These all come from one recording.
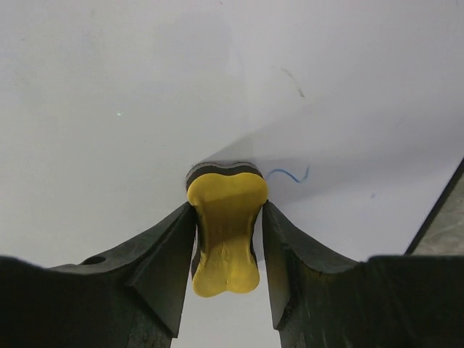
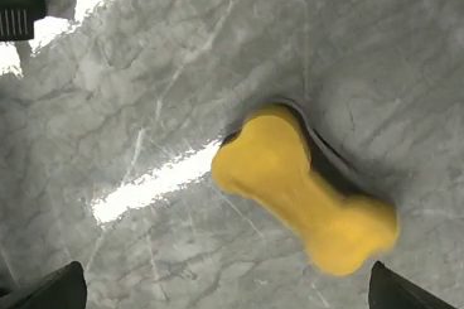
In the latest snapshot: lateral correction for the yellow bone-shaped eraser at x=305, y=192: Right.
